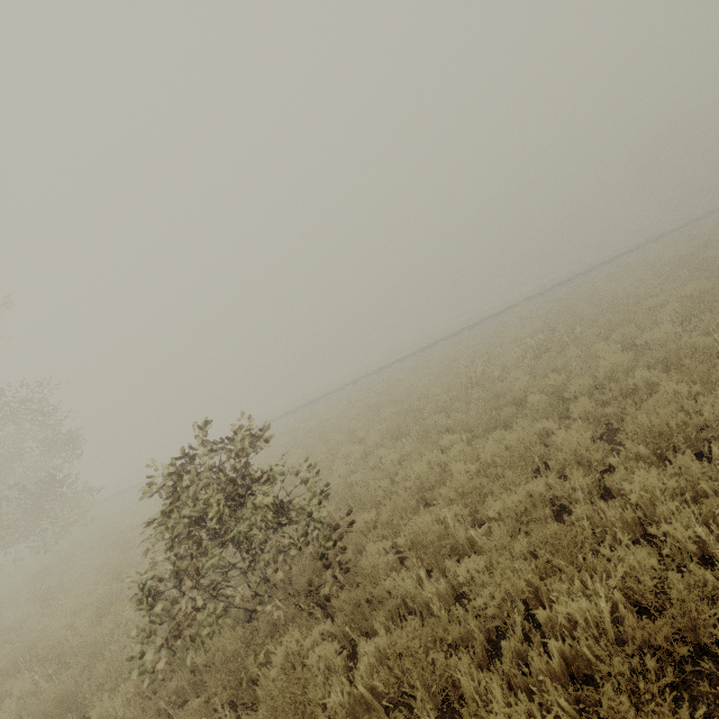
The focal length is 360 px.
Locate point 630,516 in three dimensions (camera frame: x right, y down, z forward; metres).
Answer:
(2.94, 1.70, 3.90)

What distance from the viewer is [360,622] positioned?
13.9ft

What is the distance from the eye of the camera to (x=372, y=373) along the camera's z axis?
1184 inches

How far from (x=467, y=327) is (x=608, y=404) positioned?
24165mm

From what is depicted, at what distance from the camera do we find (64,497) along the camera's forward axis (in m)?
16.3

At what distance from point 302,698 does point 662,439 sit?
17.5 ft

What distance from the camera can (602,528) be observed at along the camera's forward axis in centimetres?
407

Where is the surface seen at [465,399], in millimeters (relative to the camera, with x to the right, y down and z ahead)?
(3246, 1219, 10992)

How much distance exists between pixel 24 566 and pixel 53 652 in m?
18.8

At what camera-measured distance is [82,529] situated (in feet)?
69.0

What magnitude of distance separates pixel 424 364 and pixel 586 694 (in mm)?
19934

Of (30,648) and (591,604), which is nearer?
(591,604)

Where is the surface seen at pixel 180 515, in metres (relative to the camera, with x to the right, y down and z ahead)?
(-2.31, 2.01, 4.63)

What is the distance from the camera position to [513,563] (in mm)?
4125

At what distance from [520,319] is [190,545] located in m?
22.9

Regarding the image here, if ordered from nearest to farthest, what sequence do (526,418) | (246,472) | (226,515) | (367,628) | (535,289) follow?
1. (367,628)
2. (226,515)
3. (246,472)
4. (526,418)
5. (535,289)

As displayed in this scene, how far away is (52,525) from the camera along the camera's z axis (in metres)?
16.0

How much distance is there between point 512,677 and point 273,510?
326 cm

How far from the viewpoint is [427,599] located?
13.7ft

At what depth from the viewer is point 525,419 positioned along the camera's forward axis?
7.84 metres

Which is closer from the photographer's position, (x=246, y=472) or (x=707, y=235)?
(x=246, y=472)

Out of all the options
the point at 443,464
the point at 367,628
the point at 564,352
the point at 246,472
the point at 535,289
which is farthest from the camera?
the point at 535,289

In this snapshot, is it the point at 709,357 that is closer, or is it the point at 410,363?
the point at 709,357
